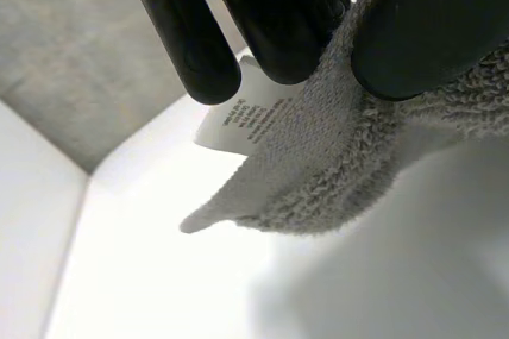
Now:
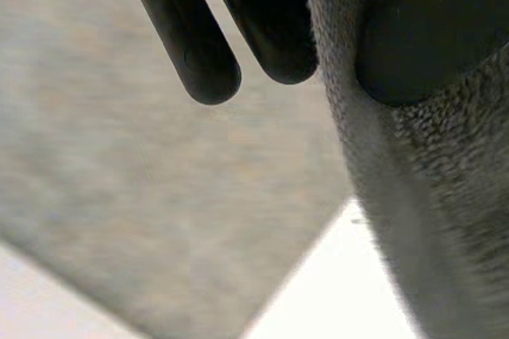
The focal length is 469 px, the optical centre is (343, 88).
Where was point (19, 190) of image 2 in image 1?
out of view
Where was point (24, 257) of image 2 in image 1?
out of view
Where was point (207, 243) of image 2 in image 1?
[104, 27]
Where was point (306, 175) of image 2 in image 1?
out of view
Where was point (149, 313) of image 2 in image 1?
[22, 87]
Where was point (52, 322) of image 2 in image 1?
out of view
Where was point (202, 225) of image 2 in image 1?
[102, 5]
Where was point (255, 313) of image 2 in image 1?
[147, 117]
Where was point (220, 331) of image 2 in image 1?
[104, 126]
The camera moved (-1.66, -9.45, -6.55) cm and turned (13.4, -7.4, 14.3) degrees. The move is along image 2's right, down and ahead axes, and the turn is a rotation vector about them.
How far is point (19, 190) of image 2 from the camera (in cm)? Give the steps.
Match in image 1: out of view, so can't triangulate
Depth by eye ≈ 60.6 cm
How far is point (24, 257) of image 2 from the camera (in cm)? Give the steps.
Match in image 1: out of view, so can't triangulate
Depth by eye ≈ 60.7 cm
